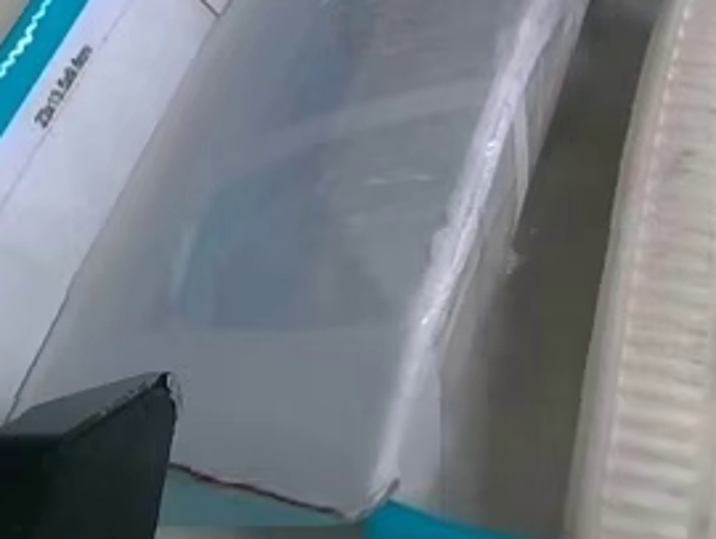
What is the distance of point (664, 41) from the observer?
19.0cm

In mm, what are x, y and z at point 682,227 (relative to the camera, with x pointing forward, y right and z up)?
(171, 54, 7)

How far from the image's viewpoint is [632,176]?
0.581ft

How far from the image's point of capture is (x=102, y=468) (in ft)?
0.274

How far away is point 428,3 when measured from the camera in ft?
0.621

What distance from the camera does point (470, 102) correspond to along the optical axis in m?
0.162

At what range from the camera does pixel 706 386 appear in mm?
161

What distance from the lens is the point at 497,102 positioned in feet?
0.523

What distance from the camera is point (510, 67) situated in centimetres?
16.3

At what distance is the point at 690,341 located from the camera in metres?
0.163

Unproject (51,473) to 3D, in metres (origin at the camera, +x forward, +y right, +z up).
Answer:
(0.074, -0.021, -0.014)

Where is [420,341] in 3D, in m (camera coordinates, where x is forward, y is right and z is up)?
(0.136, 0.008, -0.009)
